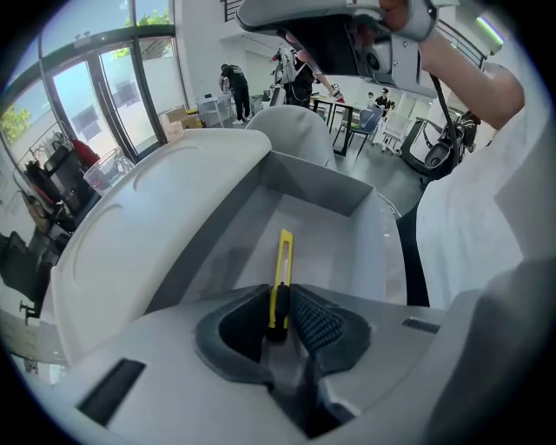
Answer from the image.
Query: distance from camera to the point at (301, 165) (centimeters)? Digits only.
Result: 13.9
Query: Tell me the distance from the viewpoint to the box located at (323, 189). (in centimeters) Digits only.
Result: 14.9
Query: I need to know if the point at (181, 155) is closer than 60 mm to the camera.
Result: nope
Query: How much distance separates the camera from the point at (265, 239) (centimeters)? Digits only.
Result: 13.5
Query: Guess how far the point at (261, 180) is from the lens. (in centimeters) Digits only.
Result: 17.3
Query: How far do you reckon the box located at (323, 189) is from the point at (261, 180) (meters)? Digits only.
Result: 0.083
